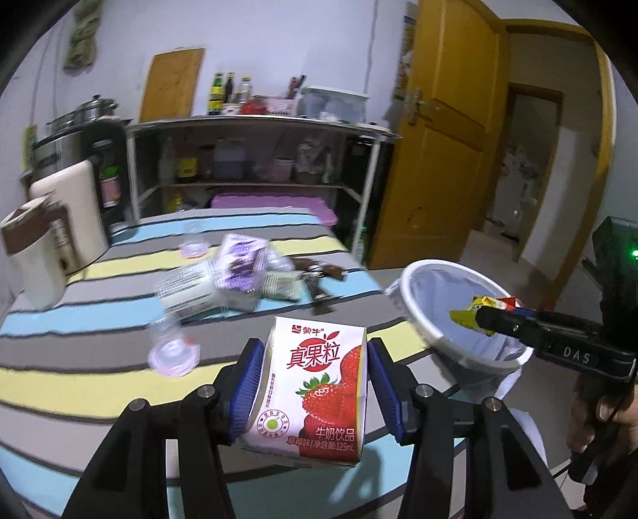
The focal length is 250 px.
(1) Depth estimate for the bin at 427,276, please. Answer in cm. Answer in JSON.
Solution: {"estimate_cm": 40.4}
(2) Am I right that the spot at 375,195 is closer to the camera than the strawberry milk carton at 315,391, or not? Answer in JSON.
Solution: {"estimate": false}
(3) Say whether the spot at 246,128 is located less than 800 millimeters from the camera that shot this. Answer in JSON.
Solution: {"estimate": false}
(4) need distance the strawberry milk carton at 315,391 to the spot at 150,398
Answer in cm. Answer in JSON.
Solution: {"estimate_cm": 15.3}
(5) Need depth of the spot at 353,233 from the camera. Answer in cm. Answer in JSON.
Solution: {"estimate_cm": 117.3}
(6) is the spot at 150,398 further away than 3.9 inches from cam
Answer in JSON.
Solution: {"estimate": true}
